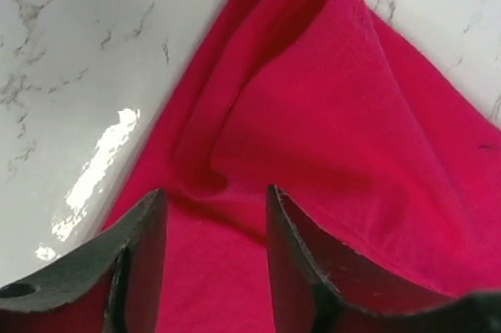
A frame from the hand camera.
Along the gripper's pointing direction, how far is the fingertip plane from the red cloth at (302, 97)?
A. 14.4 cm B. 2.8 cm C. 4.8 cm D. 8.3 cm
C
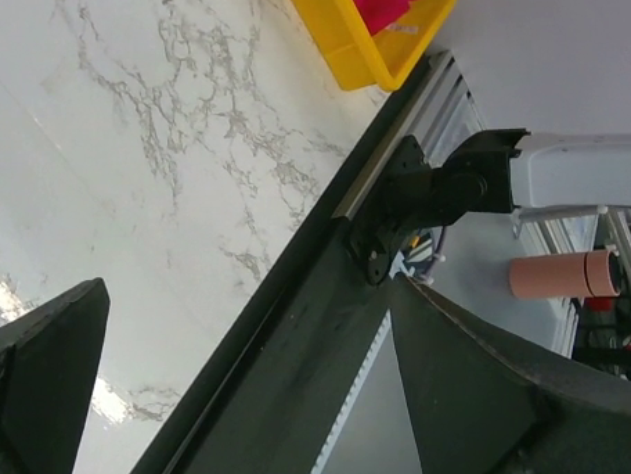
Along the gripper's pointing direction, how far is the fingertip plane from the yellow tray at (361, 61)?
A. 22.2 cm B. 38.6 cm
B
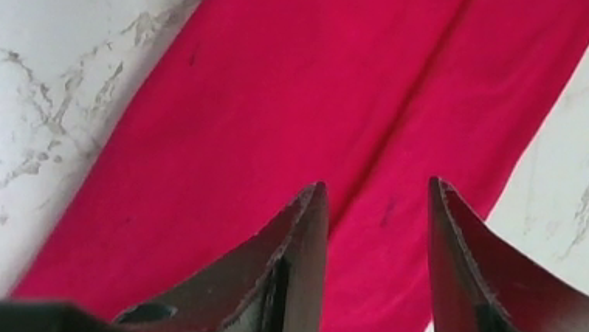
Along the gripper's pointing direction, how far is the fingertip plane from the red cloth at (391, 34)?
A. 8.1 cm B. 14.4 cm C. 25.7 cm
B
